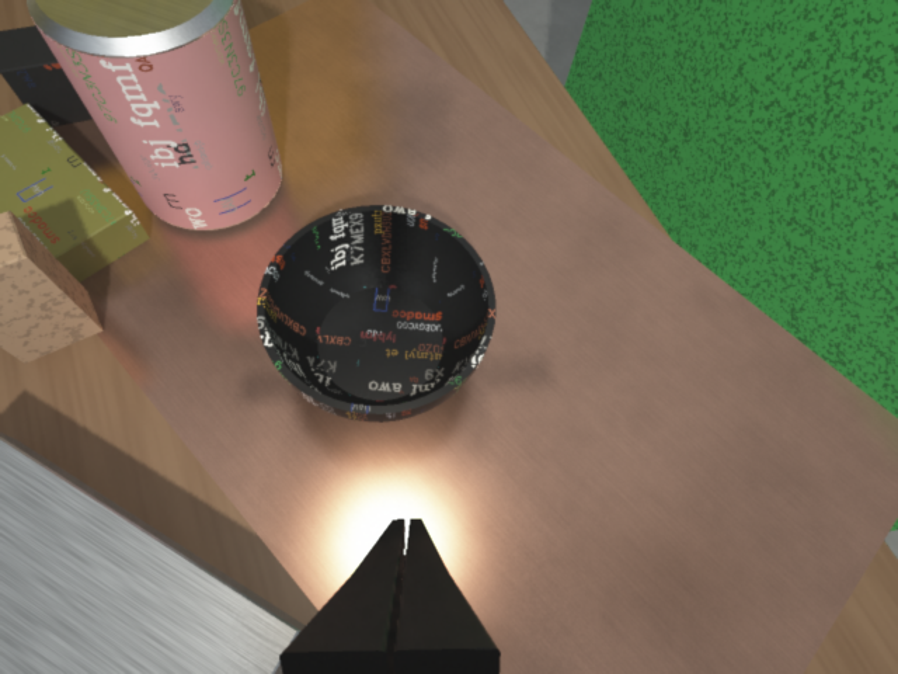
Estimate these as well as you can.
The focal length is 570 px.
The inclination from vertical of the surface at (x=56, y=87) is 0°.
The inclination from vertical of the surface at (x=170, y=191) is 0°.
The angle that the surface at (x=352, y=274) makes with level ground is 53°.
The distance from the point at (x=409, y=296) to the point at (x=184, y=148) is 11.7cm.
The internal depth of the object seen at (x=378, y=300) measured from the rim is 3.9cm.
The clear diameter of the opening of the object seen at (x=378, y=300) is 9.0cm.
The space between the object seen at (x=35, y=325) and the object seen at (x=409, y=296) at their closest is 8.1cm.
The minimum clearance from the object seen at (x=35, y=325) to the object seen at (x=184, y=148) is 4.9cm.
